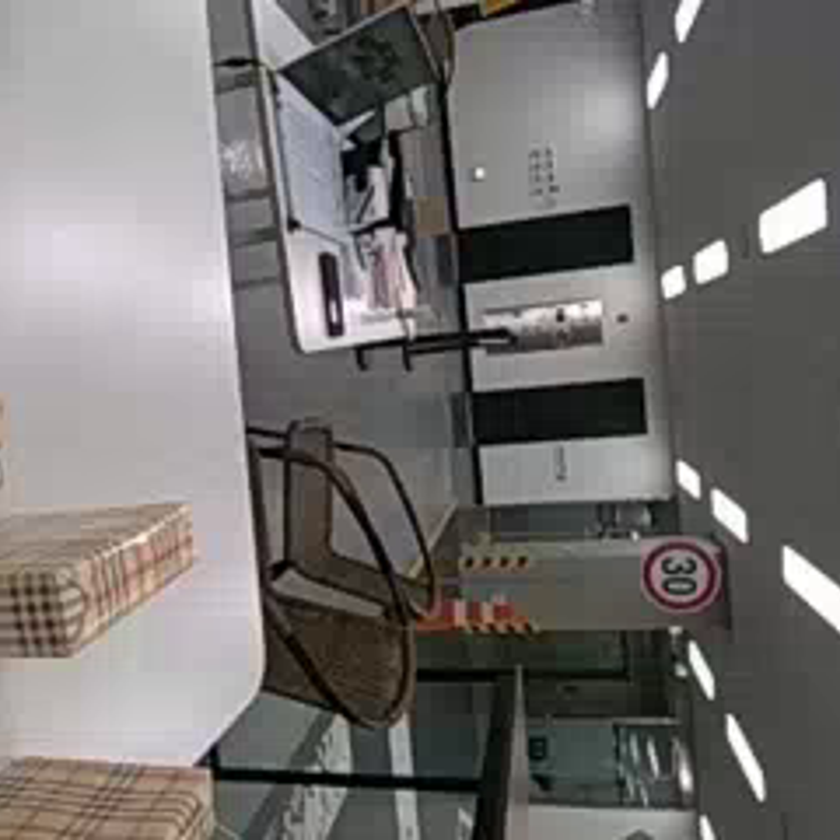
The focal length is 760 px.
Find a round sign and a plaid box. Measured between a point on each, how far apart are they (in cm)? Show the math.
Round sign: at (680, 565), depth ≈ 448.2 cm
Plaid box: at (22, 586), depth ≈ 25.8 cm
Gap in the image plane ≈ 232.7 cm
Depth gap = 448.2 − 25.8 = 422.4 cm
Distance = √(gap in the image plane² + depth gap²) = √(232.7² + 422.4²) = 482.3 cm
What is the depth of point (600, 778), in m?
9.811
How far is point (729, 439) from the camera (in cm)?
672.5
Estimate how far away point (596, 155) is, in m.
9.380
